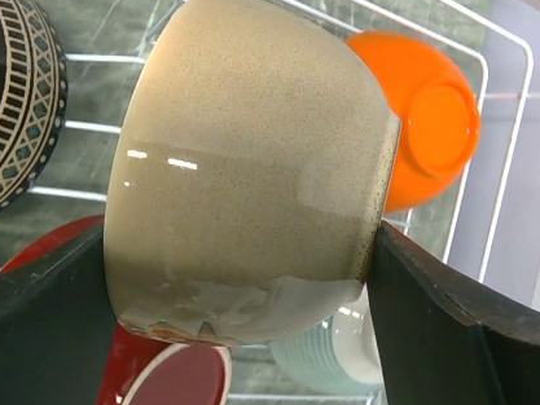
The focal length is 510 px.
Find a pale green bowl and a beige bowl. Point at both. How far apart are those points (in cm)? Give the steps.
Pale green bowl: at (337, 344), depth ≈ 27.3 cm
Beige bowl: at (253, 157), depth ≈ 11.9 cm
Offset across the image ≈ 10.7 cm
Depth offset = 27.3 − 11.9 = 15.4 cm
Total distance = √(offset across the image² + depth offset²) = √(10.7² + 15.4²) = 18.8 cm
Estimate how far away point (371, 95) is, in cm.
13.2
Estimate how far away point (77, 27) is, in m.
0.266
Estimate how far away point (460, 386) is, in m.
0.076
